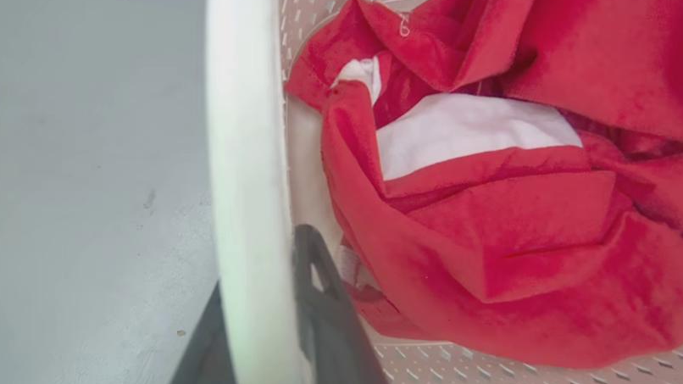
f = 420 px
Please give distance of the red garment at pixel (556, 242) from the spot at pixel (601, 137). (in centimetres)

6.1 cm

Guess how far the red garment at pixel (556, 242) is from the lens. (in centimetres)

21.4 cm

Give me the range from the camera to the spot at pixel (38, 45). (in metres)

0.399 m

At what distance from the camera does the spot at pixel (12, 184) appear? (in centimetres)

38.3 cm

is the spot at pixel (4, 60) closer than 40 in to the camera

yes

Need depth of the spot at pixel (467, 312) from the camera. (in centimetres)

21.6 cm

